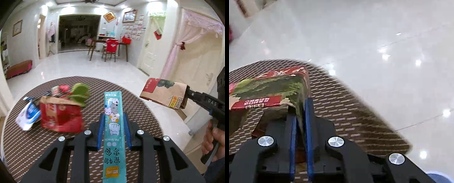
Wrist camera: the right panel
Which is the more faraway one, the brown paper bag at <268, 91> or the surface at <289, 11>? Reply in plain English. I'd go with the surface at <289, 11>.
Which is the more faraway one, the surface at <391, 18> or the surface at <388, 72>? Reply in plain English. I'd go with the surface at <391, 18>.
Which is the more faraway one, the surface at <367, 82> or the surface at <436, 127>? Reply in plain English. I'd go with the surface at <367, 82>.
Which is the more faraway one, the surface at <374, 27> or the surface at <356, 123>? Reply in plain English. I'd go with the surface at <374, 27>.
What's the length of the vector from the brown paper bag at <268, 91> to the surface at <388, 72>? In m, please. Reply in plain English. Looks like 1.28 meters.
